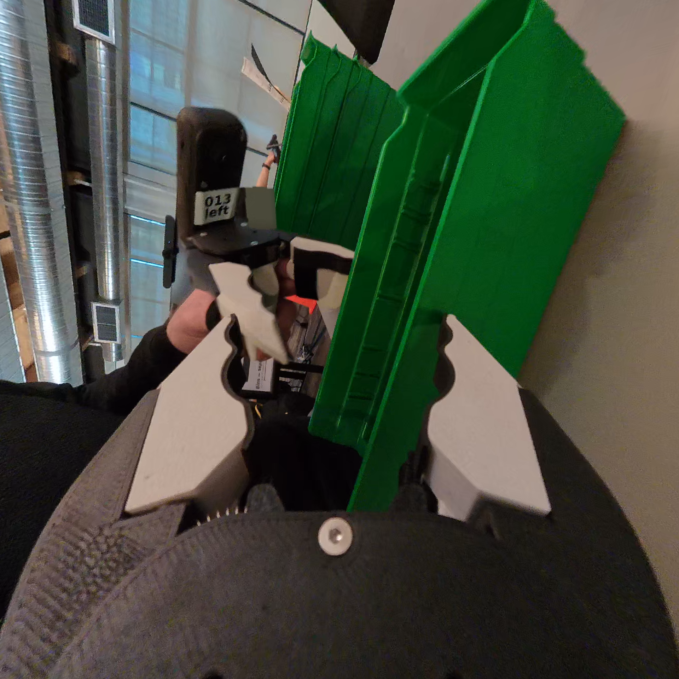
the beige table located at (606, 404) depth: 5.8 in
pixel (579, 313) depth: 6.5 in
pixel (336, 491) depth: 11.9 in
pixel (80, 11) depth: 110.2 in
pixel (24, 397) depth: 10.9 in
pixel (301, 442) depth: 13.8 in
